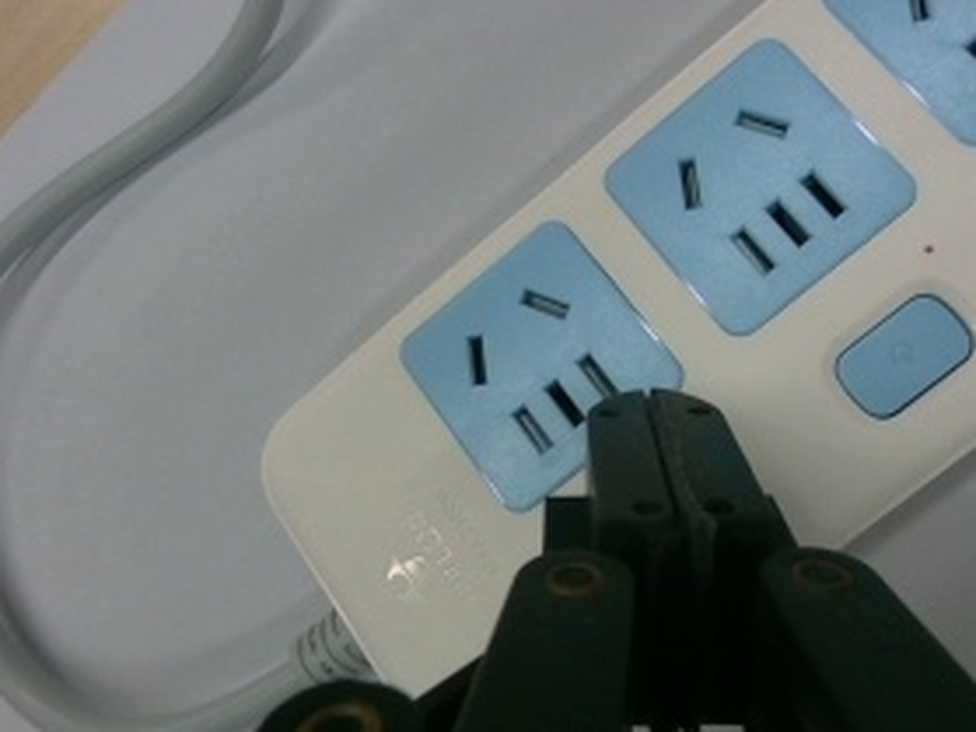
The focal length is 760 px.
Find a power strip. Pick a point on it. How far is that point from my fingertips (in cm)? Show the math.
Where the fingertips would meet: at (652, 453), depth: about 11.4 cm
Power strip: at (946, 166), depth: about 10.7 cm
Ahead = object depth - fingertip depth = 10.7 - 11.4 = -0.7 cm
Right of the fingertips: about 4.1 cm
Down from the fingertips: about -4.1 cm
Total distance = sqrt(ahead^2 + right^2 + down^2) = sqrt((-0.7)^2 + 4.1^2 + (-4.1)^2) = 5.8 cm
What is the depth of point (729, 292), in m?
0.112
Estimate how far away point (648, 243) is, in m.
0.115
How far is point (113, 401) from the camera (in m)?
0.170
